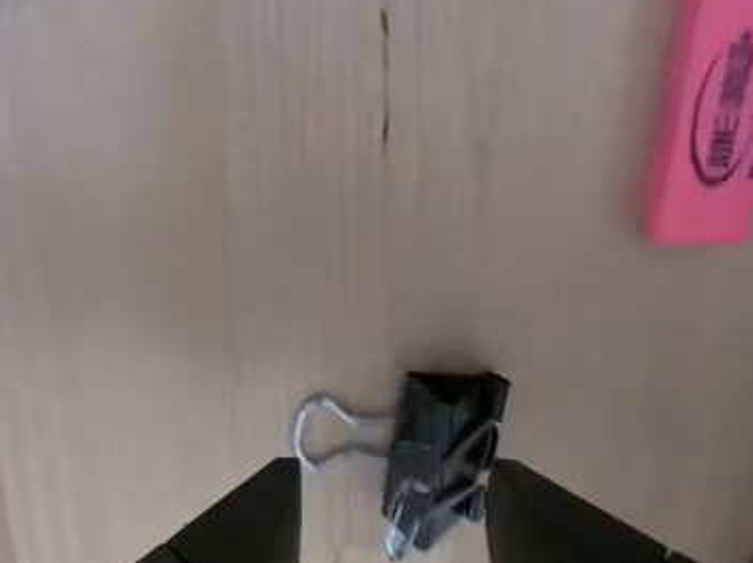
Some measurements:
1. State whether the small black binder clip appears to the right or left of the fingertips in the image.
right
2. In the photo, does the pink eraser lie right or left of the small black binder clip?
right
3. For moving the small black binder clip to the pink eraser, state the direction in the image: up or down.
up
